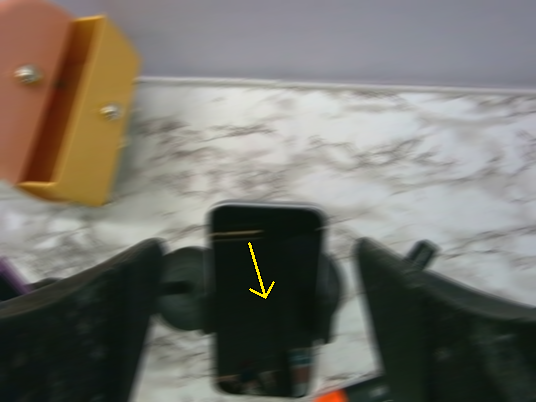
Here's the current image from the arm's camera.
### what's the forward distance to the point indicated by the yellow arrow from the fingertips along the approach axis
About 7 millimetres.

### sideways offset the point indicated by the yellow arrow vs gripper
Should be 3 millimetres right.

